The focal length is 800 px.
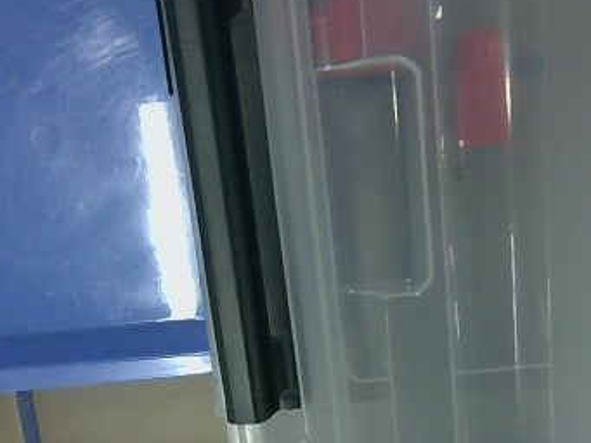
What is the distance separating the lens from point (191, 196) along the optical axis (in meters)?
0.288

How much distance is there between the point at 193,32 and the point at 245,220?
6.5cm

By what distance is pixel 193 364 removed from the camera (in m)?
0.459

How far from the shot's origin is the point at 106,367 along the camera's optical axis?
46.0 cm

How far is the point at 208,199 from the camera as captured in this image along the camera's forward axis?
28.3 centimetres

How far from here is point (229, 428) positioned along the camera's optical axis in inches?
12.06

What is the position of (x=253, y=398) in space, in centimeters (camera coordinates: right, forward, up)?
(-1.6, 29.7, -6.6)

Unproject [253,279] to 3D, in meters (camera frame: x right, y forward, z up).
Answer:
(-0.015, 0.290, -0.021)

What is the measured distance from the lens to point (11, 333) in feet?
1.580

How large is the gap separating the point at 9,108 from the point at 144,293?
0.125 metres

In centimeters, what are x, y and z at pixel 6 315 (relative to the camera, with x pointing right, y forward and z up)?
(-17.0, 47.9, -5.6)

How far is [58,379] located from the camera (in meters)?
0.462

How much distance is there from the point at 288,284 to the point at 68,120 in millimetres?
216

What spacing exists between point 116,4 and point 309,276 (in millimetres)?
221

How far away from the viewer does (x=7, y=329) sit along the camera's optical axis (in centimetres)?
48.1

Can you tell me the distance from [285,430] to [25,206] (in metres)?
0.232

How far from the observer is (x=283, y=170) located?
0.286m

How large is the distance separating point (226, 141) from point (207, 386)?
24.6cm
